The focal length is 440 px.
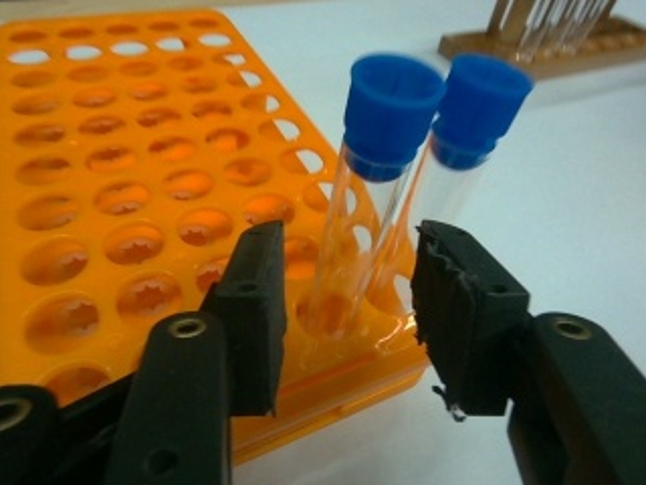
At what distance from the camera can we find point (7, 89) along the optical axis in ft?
0.59

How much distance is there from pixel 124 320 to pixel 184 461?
0.08m

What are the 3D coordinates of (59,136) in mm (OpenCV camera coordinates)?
(-103, -41, 167)

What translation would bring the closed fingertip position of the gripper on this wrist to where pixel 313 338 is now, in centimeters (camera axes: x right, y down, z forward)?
(-0.9, 1.9, 0.9)

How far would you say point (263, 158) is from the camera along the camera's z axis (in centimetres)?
17.1

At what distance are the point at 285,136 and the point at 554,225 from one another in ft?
0.52

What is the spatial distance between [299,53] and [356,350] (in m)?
0.29

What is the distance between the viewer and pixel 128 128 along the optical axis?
17.4 centimetres

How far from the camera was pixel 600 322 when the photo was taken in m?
0.20

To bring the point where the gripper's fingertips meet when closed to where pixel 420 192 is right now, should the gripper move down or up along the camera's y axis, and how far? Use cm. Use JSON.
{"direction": "up", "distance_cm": 1.8}

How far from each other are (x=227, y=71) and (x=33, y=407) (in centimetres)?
19.1

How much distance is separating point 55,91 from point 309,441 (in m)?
0.18

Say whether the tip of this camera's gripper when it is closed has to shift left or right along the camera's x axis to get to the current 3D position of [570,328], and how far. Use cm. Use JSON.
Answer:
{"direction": "right", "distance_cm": 3.3}

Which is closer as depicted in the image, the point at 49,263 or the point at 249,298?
the point at 249,298

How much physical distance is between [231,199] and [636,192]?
0.849 feet

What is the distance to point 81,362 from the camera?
0.354 ft

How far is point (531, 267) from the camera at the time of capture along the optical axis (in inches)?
8.65

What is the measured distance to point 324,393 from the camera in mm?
117

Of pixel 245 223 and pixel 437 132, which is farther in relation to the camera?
pixel 245 223

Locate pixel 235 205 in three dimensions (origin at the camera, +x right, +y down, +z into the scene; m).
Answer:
(-0.031, -0.013, 0.152)

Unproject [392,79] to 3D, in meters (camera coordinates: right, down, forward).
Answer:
(0.012, -0.029, 0.078)

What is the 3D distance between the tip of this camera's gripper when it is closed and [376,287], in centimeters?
2.1

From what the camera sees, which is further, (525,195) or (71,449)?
(525,195)

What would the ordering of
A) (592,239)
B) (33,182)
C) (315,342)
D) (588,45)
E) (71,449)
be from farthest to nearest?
(588,45), (592,239), (33,182), (315,342), (71,449)

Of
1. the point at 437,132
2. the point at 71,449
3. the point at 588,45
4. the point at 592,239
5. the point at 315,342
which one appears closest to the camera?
the point at 71,449

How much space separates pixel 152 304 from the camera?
0.408 feet

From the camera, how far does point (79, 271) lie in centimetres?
12.8
